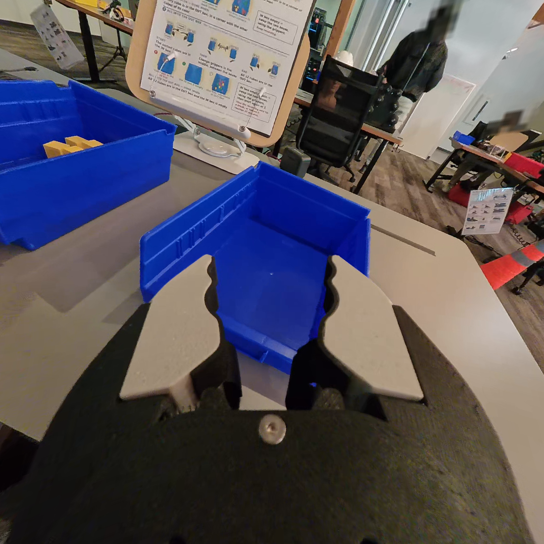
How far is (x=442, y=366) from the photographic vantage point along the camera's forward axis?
6.8cm

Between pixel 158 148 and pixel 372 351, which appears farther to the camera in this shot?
pixel 158 148

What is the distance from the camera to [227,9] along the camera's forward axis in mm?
443

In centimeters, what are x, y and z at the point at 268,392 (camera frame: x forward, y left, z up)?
(24.1, 0.4, -12.7)

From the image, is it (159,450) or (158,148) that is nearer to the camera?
(159,450)

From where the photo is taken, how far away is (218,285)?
1.035ft

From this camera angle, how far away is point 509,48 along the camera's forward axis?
14.084 ft

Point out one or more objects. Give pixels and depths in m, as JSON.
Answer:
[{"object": "stand", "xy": [218, 67], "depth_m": 0.461}]

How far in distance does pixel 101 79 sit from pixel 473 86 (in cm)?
671.8

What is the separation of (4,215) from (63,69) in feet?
13.760

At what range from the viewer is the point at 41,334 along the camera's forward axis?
0.715 ft

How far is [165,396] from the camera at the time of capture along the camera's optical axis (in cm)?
6.0

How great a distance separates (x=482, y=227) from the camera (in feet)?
7.187

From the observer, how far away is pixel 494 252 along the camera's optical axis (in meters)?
2.679

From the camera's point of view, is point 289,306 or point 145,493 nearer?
point 145,493

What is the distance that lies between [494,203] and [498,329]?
2.380 m

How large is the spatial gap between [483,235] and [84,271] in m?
4.056

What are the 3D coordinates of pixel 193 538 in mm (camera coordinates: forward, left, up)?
(37, 13, -43)
